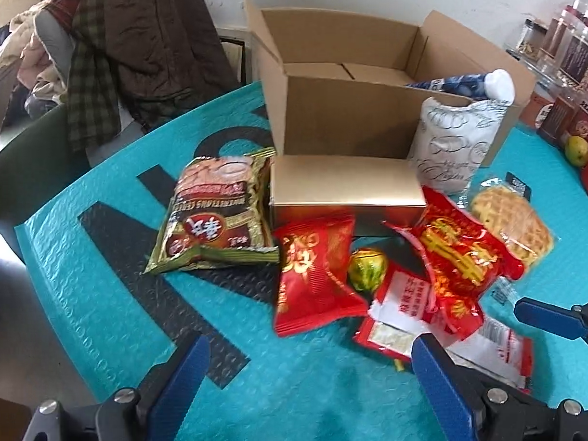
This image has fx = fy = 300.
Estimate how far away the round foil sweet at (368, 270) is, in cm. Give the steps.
True size: about 2.2 cm
Endpoints: (348, 265), (385, 274)
Size in pixels = sqrt((385 - 348)^2 + (274 - 265)^2) = 38 px
Distance from the camera = focal length * true size / size in pixels = 300 * 2.2 / 38 = 17.4 cm
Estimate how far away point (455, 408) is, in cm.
6.9
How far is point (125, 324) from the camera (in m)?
0.148
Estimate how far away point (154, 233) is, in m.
0.186
